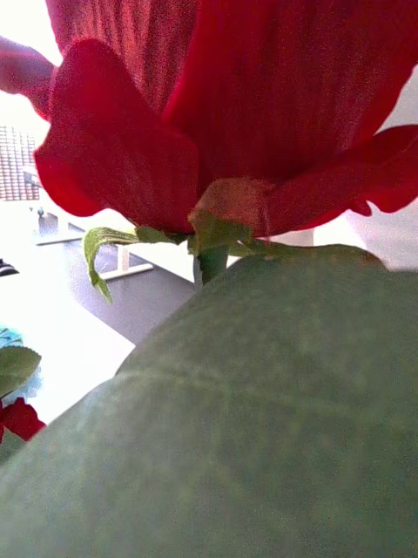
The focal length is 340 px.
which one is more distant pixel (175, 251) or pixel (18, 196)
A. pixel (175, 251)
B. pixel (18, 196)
B
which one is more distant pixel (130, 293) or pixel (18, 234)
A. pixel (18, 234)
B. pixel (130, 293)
A
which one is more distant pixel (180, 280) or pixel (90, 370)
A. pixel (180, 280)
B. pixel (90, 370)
A
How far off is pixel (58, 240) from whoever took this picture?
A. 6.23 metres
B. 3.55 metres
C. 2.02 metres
B
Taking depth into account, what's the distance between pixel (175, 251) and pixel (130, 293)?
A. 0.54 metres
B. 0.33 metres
A
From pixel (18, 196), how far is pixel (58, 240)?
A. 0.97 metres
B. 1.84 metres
A
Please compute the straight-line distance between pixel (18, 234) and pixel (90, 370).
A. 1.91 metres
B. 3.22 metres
B
